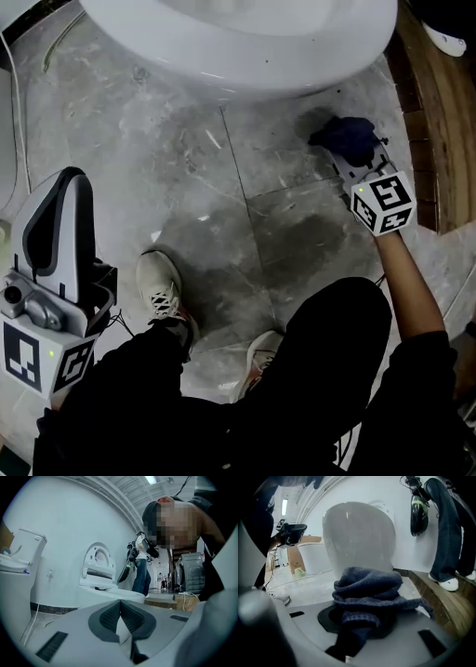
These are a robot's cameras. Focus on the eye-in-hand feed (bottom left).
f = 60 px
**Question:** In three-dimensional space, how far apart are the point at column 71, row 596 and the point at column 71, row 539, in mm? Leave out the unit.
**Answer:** 668

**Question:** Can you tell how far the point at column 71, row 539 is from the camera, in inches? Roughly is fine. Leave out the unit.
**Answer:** 20

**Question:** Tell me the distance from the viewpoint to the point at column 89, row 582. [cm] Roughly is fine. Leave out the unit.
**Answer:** 44

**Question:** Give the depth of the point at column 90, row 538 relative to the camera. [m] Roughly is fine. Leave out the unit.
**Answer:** 0.70

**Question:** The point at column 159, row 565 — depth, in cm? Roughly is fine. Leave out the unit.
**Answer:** 453

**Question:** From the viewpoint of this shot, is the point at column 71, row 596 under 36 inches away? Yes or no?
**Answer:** Yes

